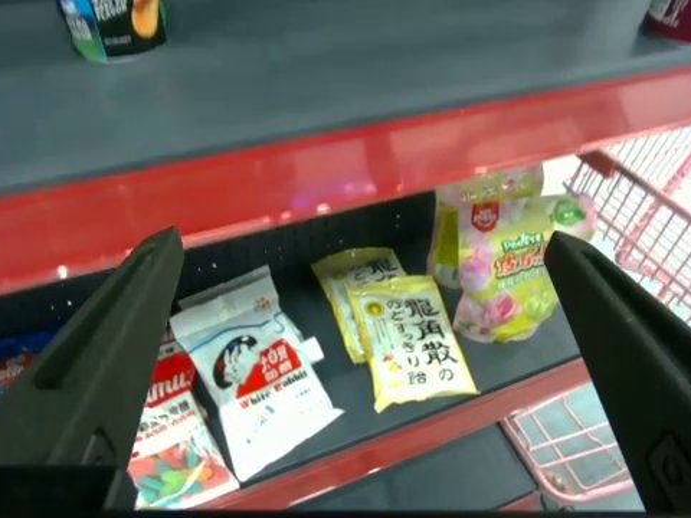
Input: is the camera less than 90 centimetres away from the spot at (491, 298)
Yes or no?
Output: Yes
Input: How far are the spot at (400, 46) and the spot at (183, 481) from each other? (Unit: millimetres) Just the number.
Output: 469
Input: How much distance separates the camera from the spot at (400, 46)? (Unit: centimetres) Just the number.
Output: 32.0
